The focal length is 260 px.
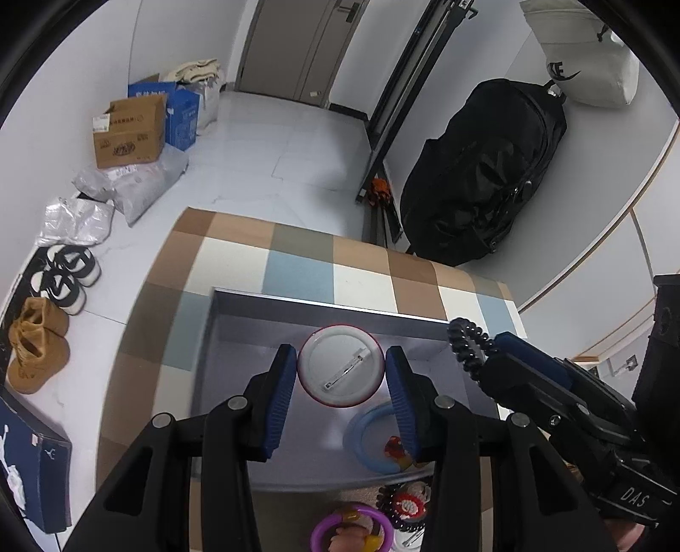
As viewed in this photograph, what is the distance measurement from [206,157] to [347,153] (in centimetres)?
81.8

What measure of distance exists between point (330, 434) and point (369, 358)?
79mm

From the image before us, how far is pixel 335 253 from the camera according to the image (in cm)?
26.3

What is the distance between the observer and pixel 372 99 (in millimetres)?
1831

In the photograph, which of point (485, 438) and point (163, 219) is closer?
point (485, 438)

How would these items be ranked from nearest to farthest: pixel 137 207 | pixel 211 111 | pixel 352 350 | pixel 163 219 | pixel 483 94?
pixel 352 350
pixel 483 94
pixel 137 207
pixel 163 219
pixel 211 111

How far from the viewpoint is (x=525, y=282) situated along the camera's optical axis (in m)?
0.404

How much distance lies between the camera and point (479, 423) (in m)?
0.067

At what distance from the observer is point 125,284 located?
1.784ft

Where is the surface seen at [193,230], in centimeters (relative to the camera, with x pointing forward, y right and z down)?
(21.6, -13.7, -5.6)

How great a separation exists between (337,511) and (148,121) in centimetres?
101.2

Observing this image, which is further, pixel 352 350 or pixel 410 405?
pixel 352 350

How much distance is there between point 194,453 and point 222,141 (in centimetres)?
142.6

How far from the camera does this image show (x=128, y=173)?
0.602 m

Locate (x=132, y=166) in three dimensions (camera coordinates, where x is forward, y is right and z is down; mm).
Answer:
(618, -713, -425)

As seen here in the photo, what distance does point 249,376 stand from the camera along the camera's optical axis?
0.162m

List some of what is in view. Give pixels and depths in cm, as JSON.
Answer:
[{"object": "round badge", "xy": [340, 365], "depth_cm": 11.5}, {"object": "grey box", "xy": [238, 335], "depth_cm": 16.3}, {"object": "checked counter", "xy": [298, 254], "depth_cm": 24.4}]

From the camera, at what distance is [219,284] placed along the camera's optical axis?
19.6 centimetres
